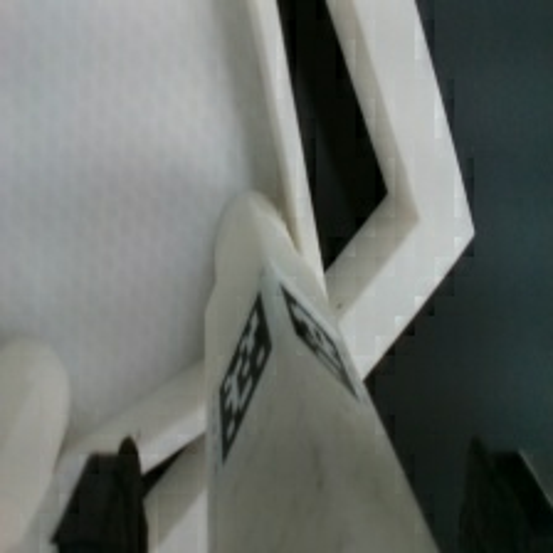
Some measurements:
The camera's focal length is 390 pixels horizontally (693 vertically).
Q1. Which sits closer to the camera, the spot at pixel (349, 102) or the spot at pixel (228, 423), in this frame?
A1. the spot at pixel (228, 423)

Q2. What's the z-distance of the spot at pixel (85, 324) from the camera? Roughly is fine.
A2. about 17 cm

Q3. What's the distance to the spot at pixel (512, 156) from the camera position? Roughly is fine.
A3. about 20 cm

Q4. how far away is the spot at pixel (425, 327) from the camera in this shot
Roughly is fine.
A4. about 21 cm

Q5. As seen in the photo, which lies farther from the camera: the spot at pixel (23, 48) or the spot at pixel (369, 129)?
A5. the spot at pixel (369, 129)

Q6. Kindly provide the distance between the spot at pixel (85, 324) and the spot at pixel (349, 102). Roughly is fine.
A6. about 13 cm

